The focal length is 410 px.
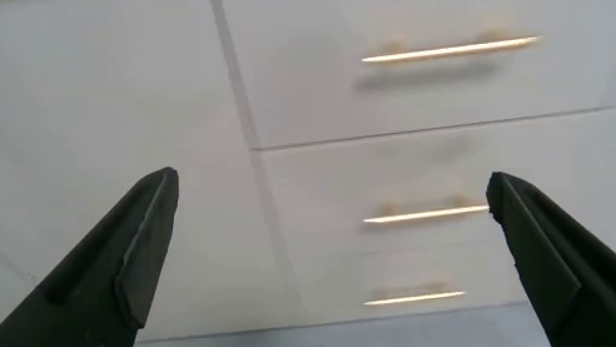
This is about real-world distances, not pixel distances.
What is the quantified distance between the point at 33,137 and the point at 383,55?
369 millimetres

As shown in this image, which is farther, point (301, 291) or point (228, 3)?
point (301, 291)

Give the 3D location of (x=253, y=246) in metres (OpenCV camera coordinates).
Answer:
(-0.076, 0.103, 0.575)

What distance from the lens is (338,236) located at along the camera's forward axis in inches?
22.53

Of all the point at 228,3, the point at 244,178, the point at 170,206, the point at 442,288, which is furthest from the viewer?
the point at 442,288

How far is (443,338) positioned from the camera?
2.570ft

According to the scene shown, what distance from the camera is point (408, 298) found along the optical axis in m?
0.68

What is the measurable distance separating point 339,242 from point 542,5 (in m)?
0.36

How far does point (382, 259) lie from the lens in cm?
61.9

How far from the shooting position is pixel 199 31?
1.211 feet

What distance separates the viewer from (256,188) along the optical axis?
504 millimetres

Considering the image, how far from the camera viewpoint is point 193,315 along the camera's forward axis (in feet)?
2.26

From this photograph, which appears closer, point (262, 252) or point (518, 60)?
point (518, 60)

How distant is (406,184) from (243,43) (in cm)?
26.3

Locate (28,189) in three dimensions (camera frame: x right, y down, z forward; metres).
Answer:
(-0.327, 0.019, 0.478)

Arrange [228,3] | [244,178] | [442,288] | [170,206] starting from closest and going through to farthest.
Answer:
[170,206] → [228,3] → [244,178] → [442,288]

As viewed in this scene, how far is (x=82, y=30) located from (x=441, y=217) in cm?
46.8

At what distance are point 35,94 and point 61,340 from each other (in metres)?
0.41

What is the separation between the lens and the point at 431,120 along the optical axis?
45.5cm

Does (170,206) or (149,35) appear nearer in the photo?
(170,206)

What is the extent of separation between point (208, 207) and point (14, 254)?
0.938ft

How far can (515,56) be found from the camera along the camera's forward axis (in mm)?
409

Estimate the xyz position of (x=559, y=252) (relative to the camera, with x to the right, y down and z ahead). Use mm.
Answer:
(57, 18, 92)
